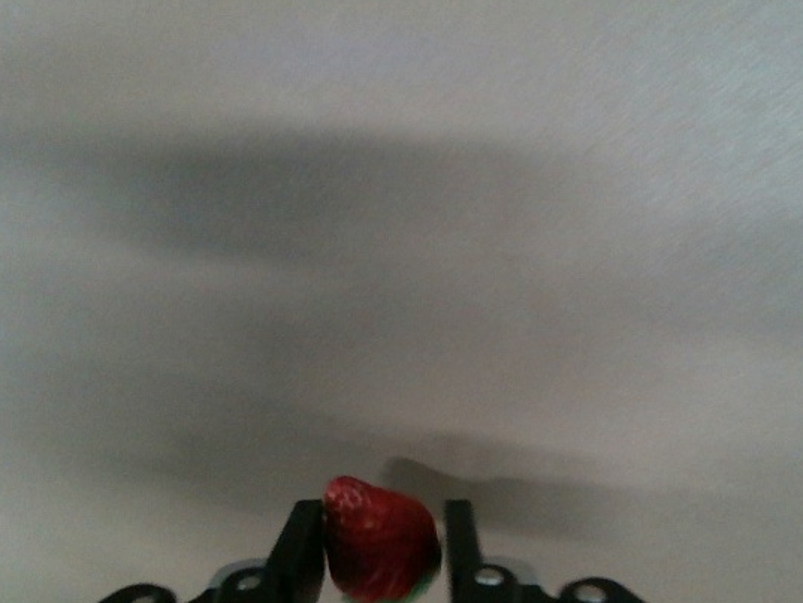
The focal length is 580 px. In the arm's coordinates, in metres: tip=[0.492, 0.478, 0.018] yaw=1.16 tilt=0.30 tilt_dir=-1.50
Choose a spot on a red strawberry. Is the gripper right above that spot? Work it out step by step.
Red strawberry: pixel (382, 543)
Spot straight below the gripper: (382, 531)
Offset right in the image ≈ 0.006 m
Offset up in the image ≈ 0.009 m (as if seen from straight overhead; perspective puts the point's pixel below the landing spot)
Image right, in the arm's axes = (cos(yaw), sin(yaw)) = (cos(1.16), sin(1.16)) = (0.399, 0.917)
Image up, in the arm's axes = (-sin(yaw), cos(yaw)) = (-0.917, 0.399)
Move = offset right * image right + offset up * image up = 0.006 * (0.399, 0.917) + 0.009 * (-0.917, 0.399) = (-0.006, 0.009) m
New position = tip + move = (0.492, 0.478) + (-0.006, 0.009) = (0.486, 0.487) m
Length of the move = sqrt((-0.006)^2 + 0.009^2) = 0.011 m
Lined up (within 0.02 m)? 0.011 < 0.02, so yes
